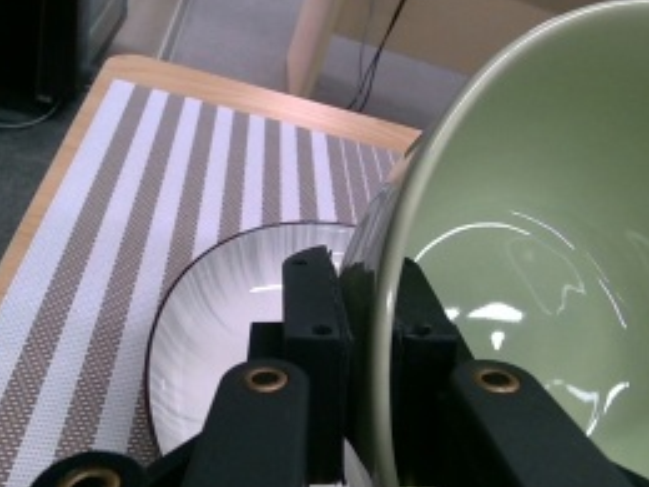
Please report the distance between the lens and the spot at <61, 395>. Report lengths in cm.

18.9

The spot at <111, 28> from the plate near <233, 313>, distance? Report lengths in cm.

163.5

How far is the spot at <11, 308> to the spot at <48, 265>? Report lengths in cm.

2.7

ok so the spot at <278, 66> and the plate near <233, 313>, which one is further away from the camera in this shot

spot at <278, 66>

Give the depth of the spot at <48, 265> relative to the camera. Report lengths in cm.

22.9

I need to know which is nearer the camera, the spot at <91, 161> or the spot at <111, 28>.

spot at <91, 161>

